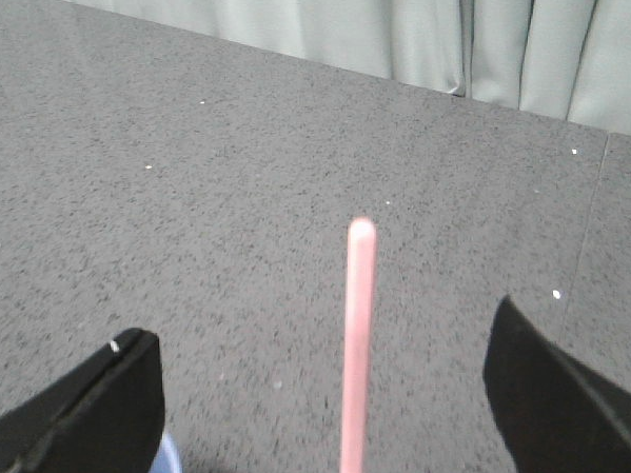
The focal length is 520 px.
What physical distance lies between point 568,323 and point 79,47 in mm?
651

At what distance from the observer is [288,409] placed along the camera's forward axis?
1.068 feet

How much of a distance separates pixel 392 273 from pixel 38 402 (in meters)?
0.333

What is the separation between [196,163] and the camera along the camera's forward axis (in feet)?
1.641

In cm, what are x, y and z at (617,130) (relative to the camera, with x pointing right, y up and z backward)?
(30.2, 10.6, -52.3)

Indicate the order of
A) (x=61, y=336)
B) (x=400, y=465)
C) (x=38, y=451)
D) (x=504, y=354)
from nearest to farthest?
1. (x=38, y=451)
2. (x=504, y=354)
3. (x=400, y=465)
4. (x=61, y=336)

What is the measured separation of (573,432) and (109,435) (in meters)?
0.076

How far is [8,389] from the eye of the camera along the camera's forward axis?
33.8 cm

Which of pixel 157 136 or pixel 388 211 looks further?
pixel 157 136

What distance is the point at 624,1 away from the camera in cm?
44.9

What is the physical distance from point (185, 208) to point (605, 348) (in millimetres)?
339

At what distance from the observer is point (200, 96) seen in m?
0.587

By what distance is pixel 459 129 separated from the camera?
53.3 centimetres

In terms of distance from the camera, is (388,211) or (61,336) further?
(388,211)

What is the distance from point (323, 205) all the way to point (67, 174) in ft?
0.809

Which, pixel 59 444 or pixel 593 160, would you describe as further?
pixel 593 160

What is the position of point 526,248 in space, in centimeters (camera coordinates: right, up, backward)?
(16.8, -0.9, -41.7)

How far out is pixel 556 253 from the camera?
16.27 inches

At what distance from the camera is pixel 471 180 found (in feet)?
1.563

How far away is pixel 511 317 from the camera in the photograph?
113 millimetres

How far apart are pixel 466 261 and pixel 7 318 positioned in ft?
1.124

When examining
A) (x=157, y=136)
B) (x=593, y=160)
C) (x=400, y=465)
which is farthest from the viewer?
(x=157, y=136)

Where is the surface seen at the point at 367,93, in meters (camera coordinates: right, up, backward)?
(0.058, 0.162, -0.584)
